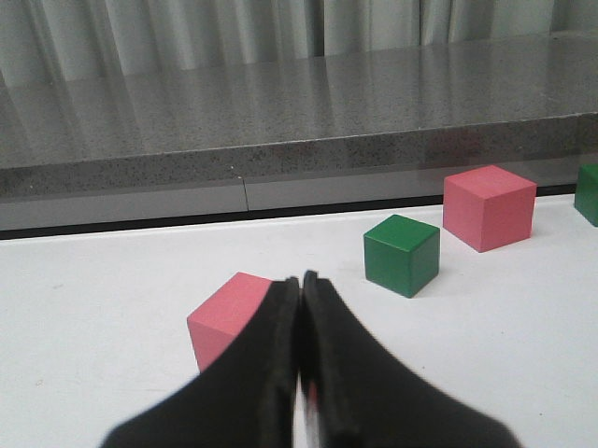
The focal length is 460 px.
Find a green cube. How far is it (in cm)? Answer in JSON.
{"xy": [402, 247], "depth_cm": 38.5}
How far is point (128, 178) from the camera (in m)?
0.541
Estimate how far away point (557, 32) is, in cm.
104.9
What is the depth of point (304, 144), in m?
0.517
